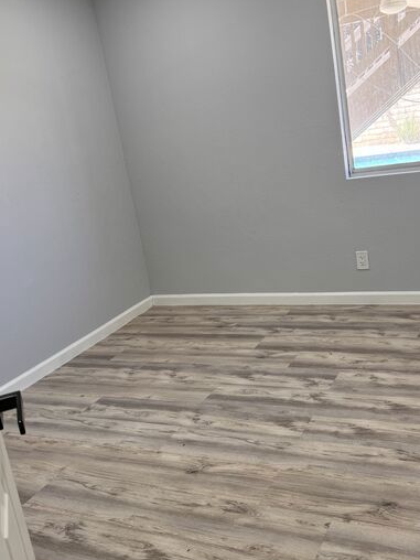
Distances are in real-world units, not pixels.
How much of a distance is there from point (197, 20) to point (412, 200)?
186 centimetres

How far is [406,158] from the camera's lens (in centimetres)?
384

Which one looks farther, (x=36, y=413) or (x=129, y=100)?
(x=129, y=100)

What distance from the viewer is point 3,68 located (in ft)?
12.1

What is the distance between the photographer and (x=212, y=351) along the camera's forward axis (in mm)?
3827

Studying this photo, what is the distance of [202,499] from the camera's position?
92.8 inches

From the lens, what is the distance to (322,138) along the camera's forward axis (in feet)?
12.9

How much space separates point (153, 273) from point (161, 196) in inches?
25.3

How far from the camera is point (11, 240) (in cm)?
369

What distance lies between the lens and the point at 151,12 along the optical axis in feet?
13.9

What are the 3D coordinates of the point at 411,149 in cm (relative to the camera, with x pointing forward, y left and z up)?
(381, -128, 83)

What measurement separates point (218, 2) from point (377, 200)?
1.66 metres

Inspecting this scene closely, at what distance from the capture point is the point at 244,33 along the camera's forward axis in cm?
398

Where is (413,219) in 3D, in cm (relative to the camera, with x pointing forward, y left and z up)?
(383, -129, 38)

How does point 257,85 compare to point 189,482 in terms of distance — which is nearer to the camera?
point 189,482

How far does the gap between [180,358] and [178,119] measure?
68.1 inches

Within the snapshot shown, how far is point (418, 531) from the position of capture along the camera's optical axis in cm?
198

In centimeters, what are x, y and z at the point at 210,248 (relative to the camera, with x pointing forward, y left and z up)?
(460, 0, 24)

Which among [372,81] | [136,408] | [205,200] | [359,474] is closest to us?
[359,474]

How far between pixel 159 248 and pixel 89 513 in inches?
104

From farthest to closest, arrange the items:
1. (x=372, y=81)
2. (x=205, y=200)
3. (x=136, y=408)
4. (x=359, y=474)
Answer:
1. (x=205, y=200)
2. (x=372, y=81)
3. (x=136, y=408)
4. (x=359, y=474)

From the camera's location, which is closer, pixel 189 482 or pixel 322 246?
pixel 189 482

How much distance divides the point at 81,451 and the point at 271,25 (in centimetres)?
279
